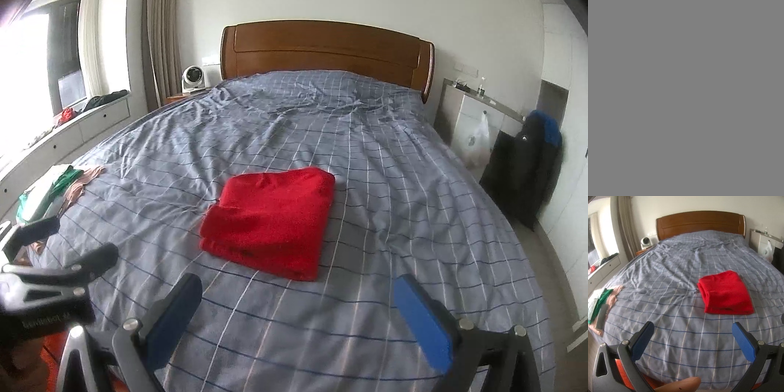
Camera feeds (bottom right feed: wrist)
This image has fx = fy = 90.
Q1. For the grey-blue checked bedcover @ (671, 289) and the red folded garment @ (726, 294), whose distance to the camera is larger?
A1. grey-blue checked bedcover

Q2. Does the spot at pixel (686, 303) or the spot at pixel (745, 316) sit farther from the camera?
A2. spot at pixel (686, 303)

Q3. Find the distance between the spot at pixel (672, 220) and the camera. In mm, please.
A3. 1427

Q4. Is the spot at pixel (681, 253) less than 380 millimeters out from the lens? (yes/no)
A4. no

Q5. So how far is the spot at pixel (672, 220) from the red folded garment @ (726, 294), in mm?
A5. 1881

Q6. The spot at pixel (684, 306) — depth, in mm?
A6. 348

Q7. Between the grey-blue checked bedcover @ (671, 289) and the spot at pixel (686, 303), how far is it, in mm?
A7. 117

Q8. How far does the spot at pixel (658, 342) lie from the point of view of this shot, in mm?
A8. 252

